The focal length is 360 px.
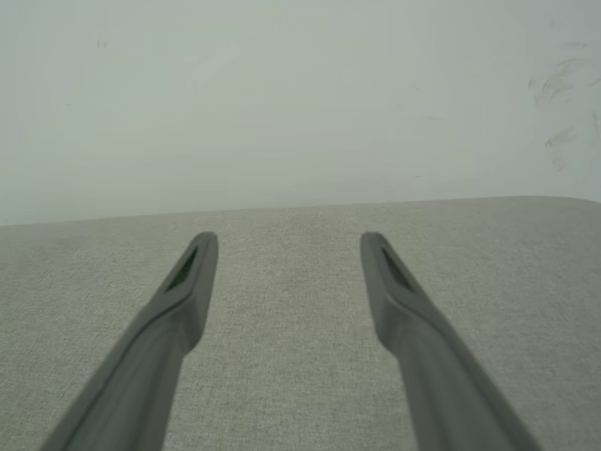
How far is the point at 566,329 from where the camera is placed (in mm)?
264

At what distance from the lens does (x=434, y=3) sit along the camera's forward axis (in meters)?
0.534

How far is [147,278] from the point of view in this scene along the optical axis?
357 mm

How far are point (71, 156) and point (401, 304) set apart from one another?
800mm

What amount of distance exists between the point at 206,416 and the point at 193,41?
0.571 meters

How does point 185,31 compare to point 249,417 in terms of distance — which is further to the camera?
point 185,31

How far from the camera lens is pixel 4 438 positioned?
0.217m

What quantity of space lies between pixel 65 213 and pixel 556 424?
875 millimetres

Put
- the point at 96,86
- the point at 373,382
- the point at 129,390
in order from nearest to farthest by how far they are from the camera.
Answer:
1. the point at 129,390
2. the point at 373,382
3. the point at 96,86

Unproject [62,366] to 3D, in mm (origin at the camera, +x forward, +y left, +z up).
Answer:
(263, 183, -109)

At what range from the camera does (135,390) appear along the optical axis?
63 mm

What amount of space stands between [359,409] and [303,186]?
1.644ft

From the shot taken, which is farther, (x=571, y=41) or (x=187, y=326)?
(x=571, y=41)

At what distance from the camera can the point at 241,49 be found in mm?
582

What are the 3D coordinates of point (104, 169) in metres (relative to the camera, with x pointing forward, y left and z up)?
(0.701, 0.398, 0.114)

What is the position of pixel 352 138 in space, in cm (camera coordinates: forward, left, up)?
(63.5, -9.0, 15.4)

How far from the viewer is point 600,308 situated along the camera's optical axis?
280mm

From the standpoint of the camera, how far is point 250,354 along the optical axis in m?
0.261

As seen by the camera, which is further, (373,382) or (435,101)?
(435,101)

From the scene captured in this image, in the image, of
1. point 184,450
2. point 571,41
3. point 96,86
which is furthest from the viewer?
point 96,86

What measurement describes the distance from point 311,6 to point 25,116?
582mm

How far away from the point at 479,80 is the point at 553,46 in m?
0.114

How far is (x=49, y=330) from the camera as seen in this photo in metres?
0.300
